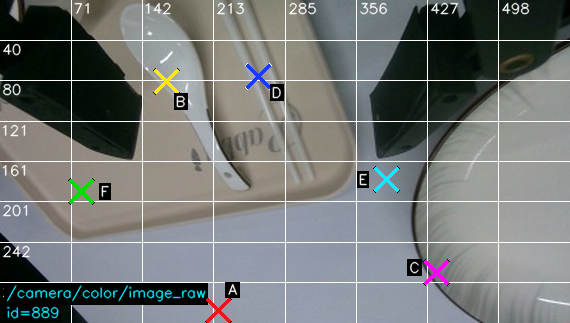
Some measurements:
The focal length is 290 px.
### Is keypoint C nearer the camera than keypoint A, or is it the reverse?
Keypoint C.

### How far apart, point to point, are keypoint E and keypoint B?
Somewhere around 15.3 cm.

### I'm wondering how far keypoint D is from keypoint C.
~15.2 cm

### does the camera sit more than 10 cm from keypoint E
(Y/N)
Y

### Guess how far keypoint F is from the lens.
About 30.9 cm.

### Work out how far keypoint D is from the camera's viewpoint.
Somewhere near 17.3 cm.

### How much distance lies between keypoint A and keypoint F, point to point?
It's about 19.9 cm.

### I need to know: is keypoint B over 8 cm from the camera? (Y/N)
Y

